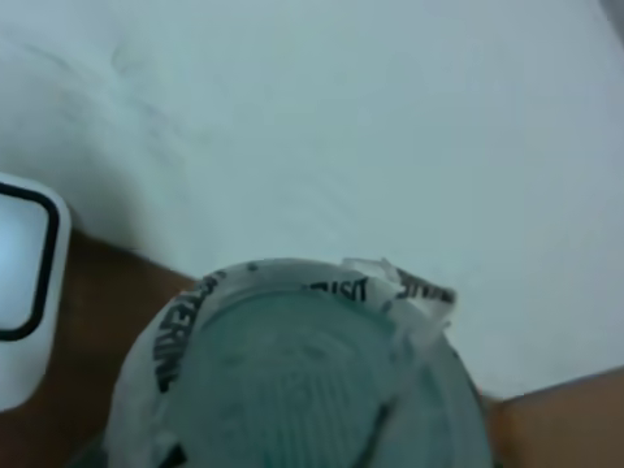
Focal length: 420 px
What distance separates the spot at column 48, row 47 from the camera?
Approx. 19.7 centimeters
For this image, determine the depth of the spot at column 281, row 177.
Approx. 27.2 centimeters
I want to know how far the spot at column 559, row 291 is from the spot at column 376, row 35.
Approx. 32.0 centimeters
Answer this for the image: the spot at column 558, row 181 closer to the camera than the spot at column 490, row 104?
No
